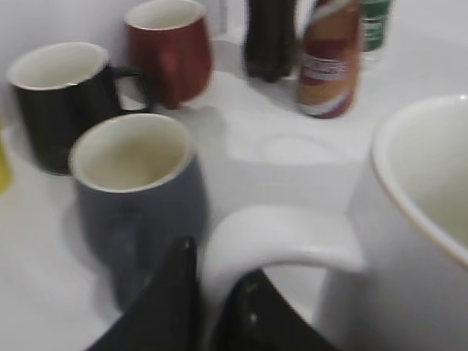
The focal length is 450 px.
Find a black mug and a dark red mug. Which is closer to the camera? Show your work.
Black mug: pixel (56, 108), depth ~ 36.2 cm
Dark red mug: pixel (171, 49), depth ~ 43.0 cm
Comparison: 36.2 < 43.0
Closer: black mug
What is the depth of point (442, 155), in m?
0.133
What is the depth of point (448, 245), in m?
0.079
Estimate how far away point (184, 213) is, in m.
0.284
